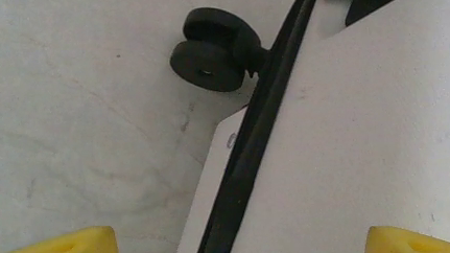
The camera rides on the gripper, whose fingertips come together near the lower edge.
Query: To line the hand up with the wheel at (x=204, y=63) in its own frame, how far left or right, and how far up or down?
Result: left: 1.0 in; down: 1.5 in
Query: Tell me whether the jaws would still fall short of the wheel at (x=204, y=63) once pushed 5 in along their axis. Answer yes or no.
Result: yes
